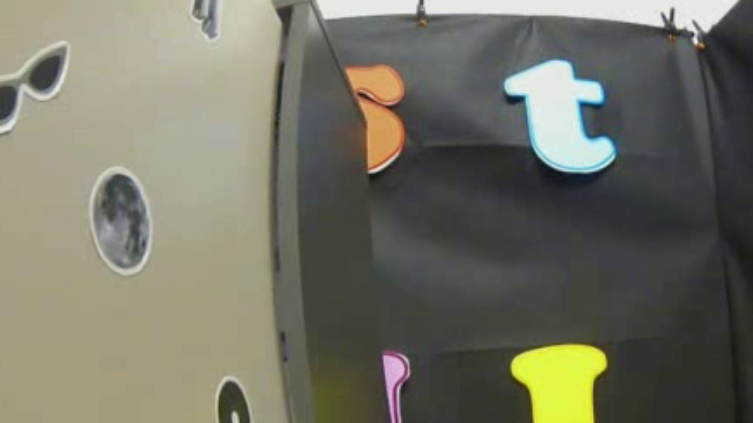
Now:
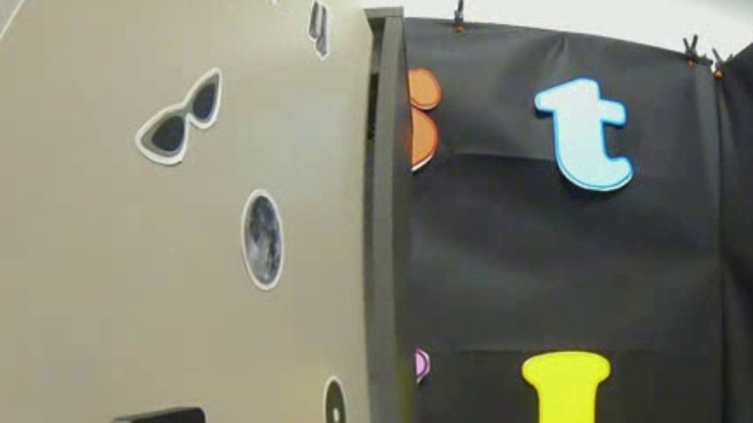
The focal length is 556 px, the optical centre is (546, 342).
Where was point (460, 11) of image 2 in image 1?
[422, 4]
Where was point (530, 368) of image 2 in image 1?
[519, 366]
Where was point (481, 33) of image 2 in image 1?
[445, 25]
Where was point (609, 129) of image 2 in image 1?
[587, 109]
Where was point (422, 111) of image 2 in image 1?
[382, 106]
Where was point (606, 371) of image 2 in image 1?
[603, 364]
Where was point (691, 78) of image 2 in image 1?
[672, 52]
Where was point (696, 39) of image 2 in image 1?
[674, 11]
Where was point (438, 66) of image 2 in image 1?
[400, 61]
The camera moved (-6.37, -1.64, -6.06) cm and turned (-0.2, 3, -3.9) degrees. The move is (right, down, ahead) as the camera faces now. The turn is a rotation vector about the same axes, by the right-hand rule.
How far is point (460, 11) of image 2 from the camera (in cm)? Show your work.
Match in image 1: (422, 4)
Lens distortion: too large to triangulate
Depth by eye ≈ 94.6 cm
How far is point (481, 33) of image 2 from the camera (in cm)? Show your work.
Match in image 1: (445, 25)
Lens distortion: too large to triangulate
Depth by eye ≈ 94.6 cm
